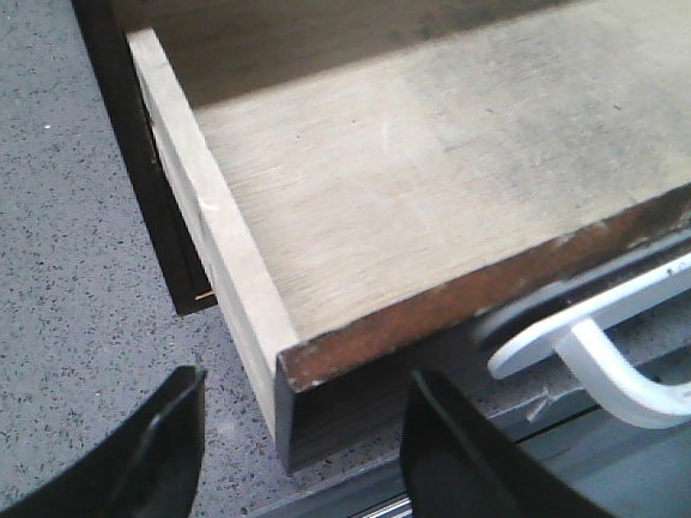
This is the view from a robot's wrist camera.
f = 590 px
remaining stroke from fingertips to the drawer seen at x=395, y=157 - 14 centimeters.
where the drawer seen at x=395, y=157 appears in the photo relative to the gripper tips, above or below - Above.
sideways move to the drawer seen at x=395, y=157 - 4 centimeters right.
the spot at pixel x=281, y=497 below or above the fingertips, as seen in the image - Below.
